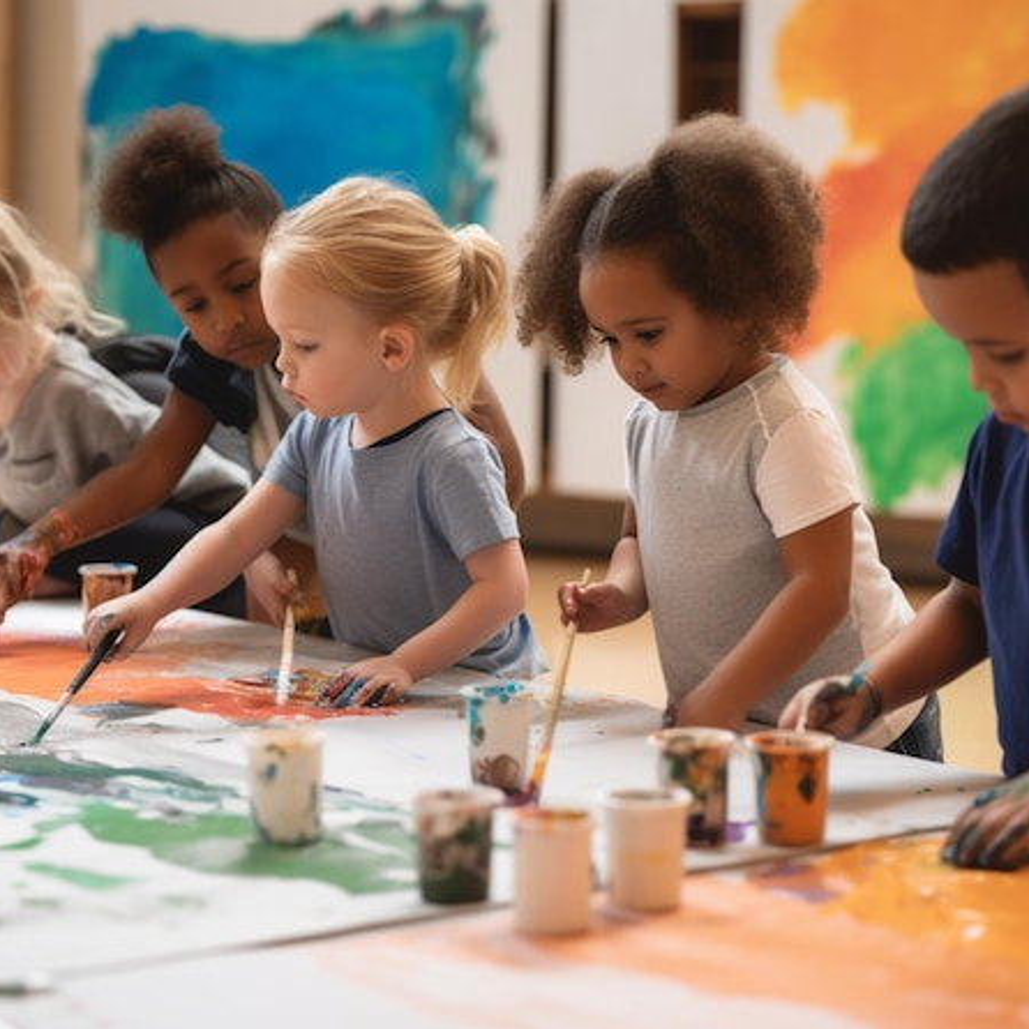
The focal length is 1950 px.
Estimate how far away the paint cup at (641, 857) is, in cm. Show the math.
Edge pixels: (647, 788), (647, 911)
Actual size ≈ 8.6 cm
Size in pixels = 911 - 788 = 123 px
Depth = focal length × actual size / size in pixels = 1950 × 8.6 / 123 = 136.3 cm
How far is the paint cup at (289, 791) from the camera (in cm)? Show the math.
Edge pixels: (286, 724), (284, 845)
Actual size ≈ 9.5 cm
Size in pixels = √((286 - 284)² + (845 - 724)²) = 121 px
Depth = focal length × actual size / size in pixels = 1950 × 9.5 / 121 = 153.1 cm
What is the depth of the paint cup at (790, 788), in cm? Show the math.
Edge pixels: (790, 731), (790, 846)
Actual size ≈ 9.0 cm
Size in pixels = 846 - 731 = 115 px
Depth = focal length × actual size / size in pixels = 1950 × 9.0 / 115 = 152.6 cm
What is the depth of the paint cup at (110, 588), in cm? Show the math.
Edge pixels: (78, 571), (137, 571)
Actual size ≈ 7.6 cm
Size in pixels = 137 - 78 = 59 px
Depth = focal length × actual size / size in pixels = 1950 × 7.6 / 59 = 251.2 cm
